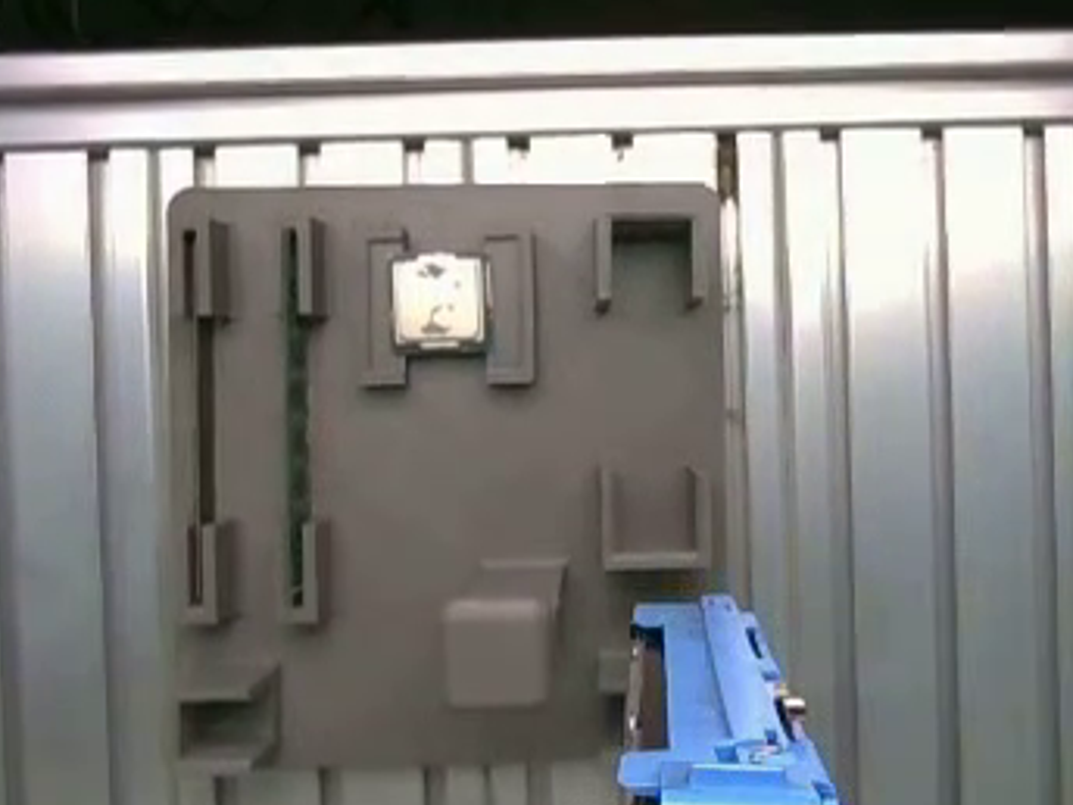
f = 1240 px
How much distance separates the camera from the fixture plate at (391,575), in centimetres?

46 cm

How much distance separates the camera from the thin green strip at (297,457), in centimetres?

45 cm

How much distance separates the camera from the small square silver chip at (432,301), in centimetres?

45 cm

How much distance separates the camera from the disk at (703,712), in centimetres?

17 cm

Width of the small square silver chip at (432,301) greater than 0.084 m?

no

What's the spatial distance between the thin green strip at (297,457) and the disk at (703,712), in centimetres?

32 cm

